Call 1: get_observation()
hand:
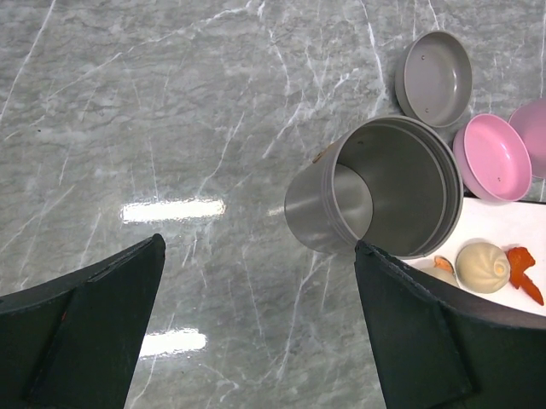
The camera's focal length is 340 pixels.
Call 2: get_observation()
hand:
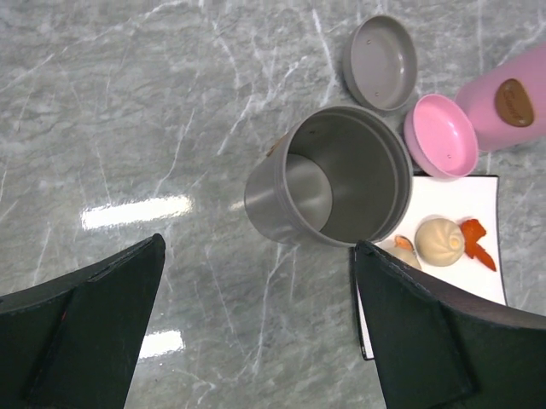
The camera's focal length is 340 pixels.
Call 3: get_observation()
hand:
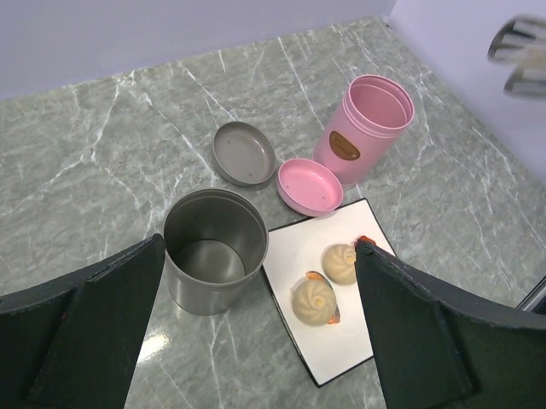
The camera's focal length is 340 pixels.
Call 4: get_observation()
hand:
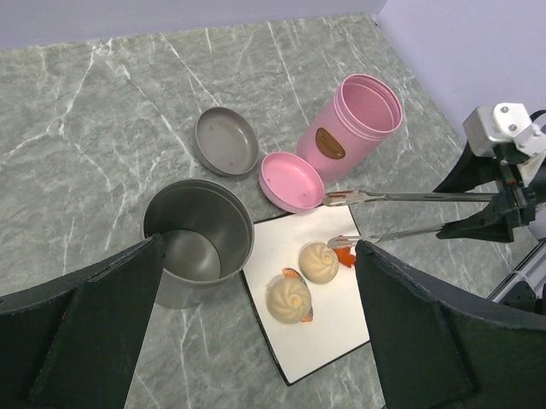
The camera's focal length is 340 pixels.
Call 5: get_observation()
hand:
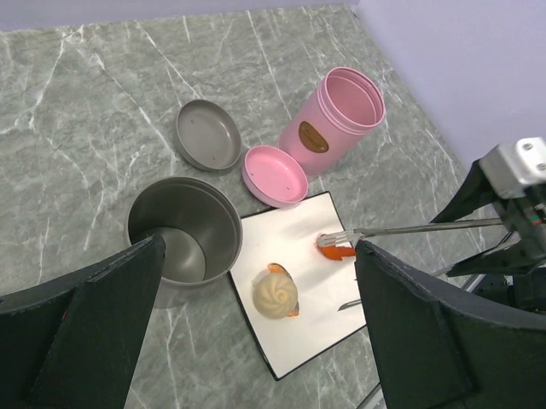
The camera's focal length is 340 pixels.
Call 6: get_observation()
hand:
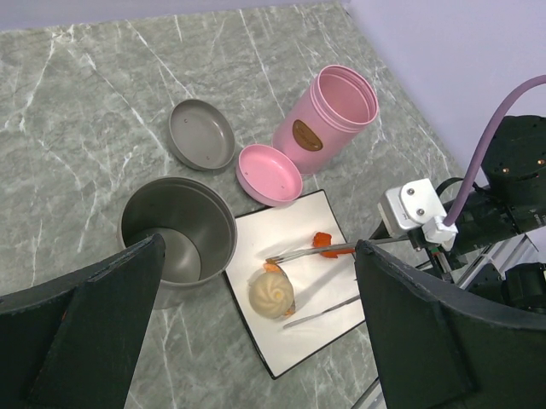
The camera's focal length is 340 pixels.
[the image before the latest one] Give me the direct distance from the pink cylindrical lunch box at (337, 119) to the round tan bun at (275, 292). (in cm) They're about 24.7 cm apart.
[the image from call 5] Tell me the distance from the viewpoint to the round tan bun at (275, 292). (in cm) It's about 42.5 cm away.
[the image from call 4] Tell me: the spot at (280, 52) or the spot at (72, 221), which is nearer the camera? The spot at (72, 221), it seems.
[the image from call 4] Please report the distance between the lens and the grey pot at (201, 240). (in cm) The depth is 45.9 cm.
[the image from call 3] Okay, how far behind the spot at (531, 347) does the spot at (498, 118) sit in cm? 73.1 cm.
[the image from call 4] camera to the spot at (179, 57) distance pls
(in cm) The camera is 58.5 cm from the spot at (179, 57).
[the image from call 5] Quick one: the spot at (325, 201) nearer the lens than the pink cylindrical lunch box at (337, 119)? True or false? False
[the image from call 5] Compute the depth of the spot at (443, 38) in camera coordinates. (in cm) I'd estimate 77.6 cm.
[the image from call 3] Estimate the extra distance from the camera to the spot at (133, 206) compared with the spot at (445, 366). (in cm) Around 41.1 cm, I think.
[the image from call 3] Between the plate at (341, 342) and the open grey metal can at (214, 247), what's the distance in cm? My estimate is 21.8 cm.
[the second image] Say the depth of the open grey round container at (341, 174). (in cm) About 36.0 cm from the camera.
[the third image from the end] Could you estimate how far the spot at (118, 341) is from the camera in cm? 10.6 cm from the camera.
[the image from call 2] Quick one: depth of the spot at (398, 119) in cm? 43.9 cm.
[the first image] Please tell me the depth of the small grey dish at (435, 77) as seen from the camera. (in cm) Maybe 42.4 cm.
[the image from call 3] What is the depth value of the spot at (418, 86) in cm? Maybe 77.8 cm.
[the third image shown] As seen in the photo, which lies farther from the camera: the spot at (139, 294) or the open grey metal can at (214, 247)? The open grey metal can at (214, 247) is more distant.
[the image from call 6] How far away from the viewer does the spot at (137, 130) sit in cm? Depth: 49.0 cm.
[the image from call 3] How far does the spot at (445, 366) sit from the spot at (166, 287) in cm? About 41.7 cm apart.
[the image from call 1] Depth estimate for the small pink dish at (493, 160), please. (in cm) 42.6 cm, roughly.
